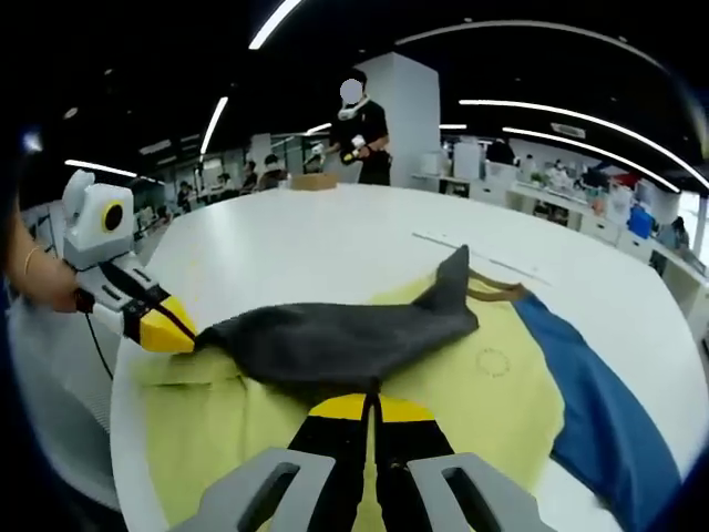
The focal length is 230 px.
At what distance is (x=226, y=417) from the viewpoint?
130 millimetres

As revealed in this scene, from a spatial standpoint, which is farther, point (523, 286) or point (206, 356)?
point (523, 286)

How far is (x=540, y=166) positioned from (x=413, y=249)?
17.713ft

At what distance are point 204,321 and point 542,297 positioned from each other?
0.434 metres

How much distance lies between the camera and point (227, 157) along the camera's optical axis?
13.921 feet

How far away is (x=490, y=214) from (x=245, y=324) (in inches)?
29.62

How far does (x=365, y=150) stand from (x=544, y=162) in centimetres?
465.3

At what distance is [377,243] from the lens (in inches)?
16.95

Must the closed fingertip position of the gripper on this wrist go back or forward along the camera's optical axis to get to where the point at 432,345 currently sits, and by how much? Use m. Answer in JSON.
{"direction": "forward", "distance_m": 0.047}

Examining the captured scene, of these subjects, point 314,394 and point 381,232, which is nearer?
point 314,394

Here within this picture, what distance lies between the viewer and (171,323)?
0.430ft

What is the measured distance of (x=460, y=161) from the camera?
6.778 ft

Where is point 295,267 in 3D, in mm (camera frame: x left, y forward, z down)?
(107, 344, -25)

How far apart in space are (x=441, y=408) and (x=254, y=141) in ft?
20.061

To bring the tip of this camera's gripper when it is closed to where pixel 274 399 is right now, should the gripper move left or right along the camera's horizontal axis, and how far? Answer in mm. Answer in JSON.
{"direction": "left", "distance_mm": 77}

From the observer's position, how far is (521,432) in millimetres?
103

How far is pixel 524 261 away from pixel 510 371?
0.975ft

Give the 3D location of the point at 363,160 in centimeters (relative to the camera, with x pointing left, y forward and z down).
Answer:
(1.3, 146.4, -85.9)

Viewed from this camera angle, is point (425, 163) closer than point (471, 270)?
No

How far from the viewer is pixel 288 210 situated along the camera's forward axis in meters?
0.767

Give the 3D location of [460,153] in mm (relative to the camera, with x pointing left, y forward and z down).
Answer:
(-976, 2020, -1355)

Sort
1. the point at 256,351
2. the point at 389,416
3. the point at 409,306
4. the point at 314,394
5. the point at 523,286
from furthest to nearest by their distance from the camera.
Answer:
1. the point at 523,286
2. the point at 409,306
3. the point at 256,351
4. the point at 314,394
5. the point at 389,416

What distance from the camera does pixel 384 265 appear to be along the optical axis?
34.7 cm

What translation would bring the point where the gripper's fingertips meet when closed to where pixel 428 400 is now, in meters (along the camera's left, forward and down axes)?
(-0.030, 0.012, 0.022)

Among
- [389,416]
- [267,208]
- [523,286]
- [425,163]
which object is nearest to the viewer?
[389,416]

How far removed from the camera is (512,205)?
2.018 metres

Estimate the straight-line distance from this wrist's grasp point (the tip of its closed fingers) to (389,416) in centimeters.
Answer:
4.3
